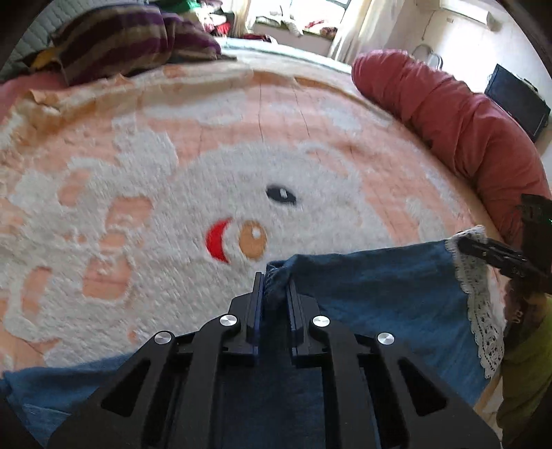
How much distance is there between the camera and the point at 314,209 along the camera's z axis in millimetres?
215

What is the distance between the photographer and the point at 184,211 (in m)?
0.177

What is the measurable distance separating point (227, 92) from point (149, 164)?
0.244 metres

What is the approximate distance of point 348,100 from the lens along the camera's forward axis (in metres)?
0.493

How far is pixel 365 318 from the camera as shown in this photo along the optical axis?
0.477 ft

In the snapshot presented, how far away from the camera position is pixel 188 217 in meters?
0.175

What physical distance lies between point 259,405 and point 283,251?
0.121 metres

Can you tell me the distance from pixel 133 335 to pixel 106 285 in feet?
0.151

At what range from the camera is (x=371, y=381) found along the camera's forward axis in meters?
0.057

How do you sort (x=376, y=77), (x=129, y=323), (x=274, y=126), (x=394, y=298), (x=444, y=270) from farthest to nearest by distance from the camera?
(x=376, y=77) > (x=274, y=126) > (x=444, y=270) > (x=394, y=298) > (x=129, y=323)

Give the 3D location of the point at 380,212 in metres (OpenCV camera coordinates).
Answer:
(0.135, -0.019, 0.244)

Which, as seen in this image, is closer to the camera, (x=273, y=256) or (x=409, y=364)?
(x=409, y=364)

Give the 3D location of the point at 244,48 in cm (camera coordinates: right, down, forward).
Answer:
(-14.7, -89.3, 76.6)

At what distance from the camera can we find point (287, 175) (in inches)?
9.25

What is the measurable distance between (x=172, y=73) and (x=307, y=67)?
24.96 inches

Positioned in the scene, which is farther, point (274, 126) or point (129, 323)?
point (274, 126)

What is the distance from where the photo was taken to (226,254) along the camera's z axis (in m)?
0.163
